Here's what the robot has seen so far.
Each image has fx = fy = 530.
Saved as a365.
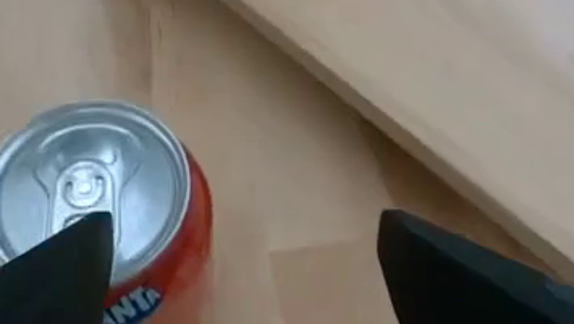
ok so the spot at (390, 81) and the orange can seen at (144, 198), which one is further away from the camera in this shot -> The spot at (390, 81).
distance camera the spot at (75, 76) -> 0.291 meters.
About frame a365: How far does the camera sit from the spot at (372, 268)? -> 0.255 meters.
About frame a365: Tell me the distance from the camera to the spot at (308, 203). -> 0.268 meters.
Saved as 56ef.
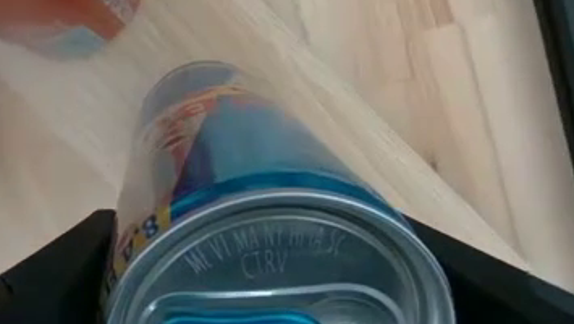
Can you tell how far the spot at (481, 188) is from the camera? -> 0.262 meters.
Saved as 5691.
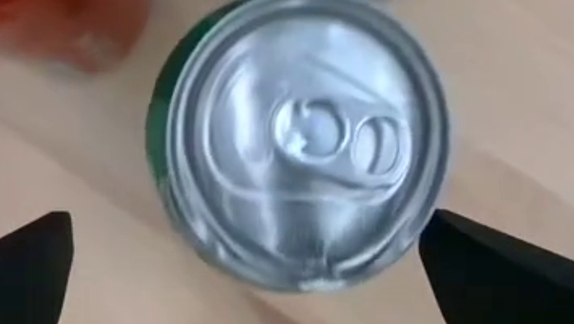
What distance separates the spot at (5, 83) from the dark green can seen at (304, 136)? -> 0.165 meters.
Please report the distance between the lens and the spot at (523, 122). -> 0.231 meters.
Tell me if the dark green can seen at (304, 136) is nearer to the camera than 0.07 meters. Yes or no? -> No.
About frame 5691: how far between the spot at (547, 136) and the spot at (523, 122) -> 0.012 meters.
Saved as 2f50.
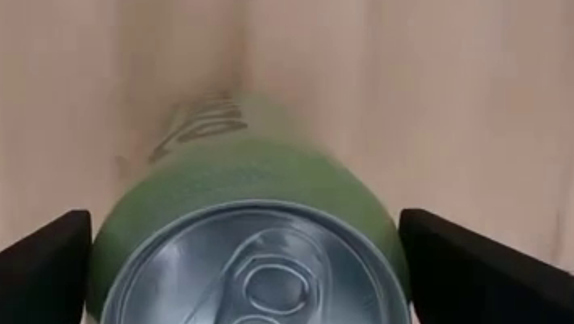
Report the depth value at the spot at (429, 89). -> 0.208 meters.
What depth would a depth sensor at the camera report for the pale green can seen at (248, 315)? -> 0.087 meters.
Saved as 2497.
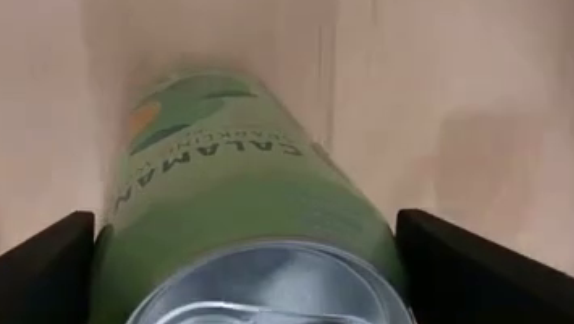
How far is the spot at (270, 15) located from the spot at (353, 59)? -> 0.035 meters.
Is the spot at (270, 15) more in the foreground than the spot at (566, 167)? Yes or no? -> Yes.
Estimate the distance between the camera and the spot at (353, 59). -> 0.198 meters.
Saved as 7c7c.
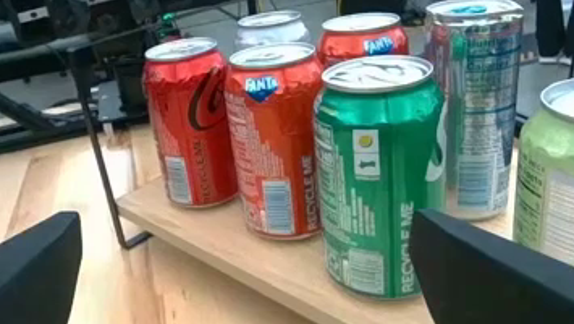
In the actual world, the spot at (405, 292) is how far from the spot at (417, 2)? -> 4.127 meters.
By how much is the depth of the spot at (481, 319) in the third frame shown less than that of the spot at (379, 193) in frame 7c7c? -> 0.179 meters.
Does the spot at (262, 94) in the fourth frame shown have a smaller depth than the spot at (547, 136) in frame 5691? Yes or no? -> Yes.
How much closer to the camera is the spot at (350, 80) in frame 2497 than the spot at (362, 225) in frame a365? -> 0.065 meters.
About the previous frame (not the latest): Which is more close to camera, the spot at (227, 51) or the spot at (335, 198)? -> The spot at (335, 198).
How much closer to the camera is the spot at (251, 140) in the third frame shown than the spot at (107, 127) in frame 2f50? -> 0.094 meters.
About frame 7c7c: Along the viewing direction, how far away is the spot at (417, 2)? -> 4.115 meters.
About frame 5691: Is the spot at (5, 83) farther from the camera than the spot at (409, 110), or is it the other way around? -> The spot at (5, 83).
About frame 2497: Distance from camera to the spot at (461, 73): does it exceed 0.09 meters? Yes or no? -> Yes.
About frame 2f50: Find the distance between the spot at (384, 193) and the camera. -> 0.215 meters.
